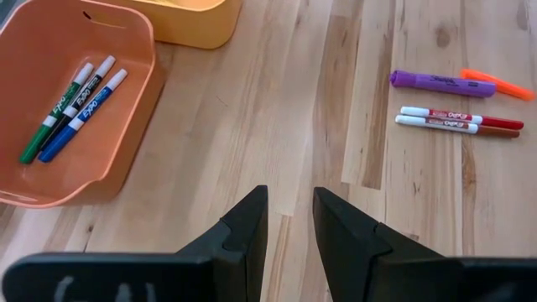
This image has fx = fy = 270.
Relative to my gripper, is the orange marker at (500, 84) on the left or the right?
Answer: Right
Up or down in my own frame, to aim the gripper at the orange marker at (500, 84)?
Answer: Up
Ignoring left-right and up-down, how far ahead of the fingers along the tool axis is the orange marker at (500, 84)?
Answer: ~24.2 cm
